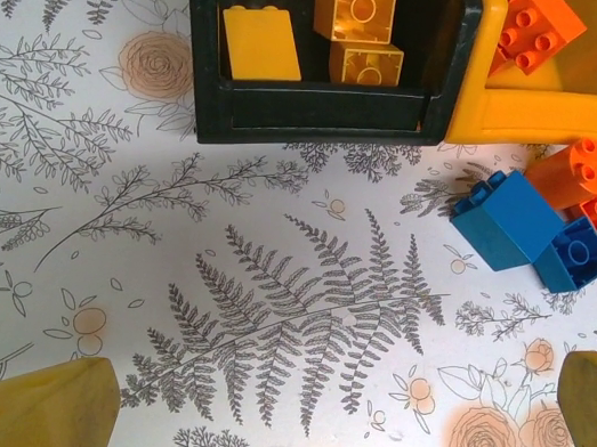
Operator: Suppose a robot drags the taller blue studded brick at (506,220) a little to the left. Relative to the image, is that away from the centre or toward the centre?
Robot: toward the centre
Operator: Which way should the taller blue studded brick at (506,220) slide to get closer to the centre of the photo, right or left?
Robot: left
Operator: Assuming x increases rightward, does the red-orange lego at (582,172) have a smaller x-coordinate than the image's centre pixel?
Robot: no
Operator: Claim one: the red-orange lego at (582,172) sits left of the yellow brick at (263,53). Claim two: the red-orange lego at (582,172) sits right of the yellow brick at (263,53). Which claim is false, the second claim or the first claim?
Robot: the first claim
